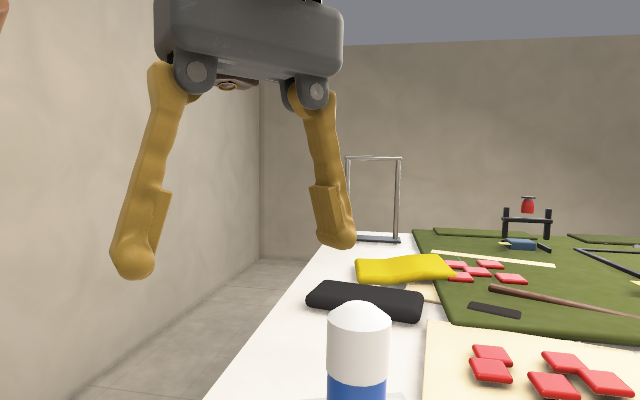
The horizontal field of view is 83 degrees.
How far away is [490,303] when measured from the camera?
3.482 feet

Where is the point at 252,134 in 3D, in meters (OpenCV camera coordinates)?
(-0.767, -0.744, 4.094)

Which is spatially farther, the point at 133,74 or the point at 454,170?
the point at 454,170

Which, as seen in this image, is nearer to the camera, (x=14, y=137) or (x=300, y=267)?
(x=14, y=137)

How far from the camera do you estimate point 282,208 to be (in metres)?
4.341

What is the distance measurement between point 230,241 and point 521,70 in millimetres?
3476

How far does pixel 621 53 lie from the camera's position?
3581 mm

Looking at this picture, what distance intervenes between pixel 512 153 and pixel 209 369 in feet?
11.612

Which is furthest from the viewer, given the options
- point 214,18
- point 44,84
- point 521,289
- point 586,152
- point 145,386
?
point 586,152

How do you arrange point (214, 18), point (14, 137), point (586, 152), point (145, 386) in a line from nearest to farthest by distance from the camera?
point (214, 18) → point (14, 137) → point (145, 386) → point (586, 152)

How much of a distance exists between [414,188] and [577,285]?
284.8 centimetres

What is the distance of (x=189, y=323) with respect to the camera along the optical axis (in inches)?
103.35

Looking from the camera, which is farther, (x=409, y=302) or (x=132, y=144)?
(x=132, y=144)

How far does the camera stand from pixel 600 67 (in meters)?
3.623

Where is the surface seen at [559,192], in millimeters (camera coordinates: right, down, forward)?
(2524, -79, 3796)

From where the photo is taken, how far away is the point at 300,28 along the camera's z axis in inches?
6.81

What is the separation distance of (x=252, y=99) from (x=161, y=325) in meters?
2.558

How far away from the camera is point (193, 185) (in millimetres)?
2859

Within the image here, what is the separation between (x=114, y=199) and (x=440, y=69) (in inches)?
133.33

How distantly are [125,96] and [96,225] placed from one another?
755 millimetres

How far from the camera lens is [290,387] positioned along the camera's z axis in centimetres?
69.9

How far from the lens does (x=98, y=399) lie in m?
1.773

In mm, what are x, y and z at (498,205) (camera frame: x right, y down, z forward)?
(1939, 60, 3913)
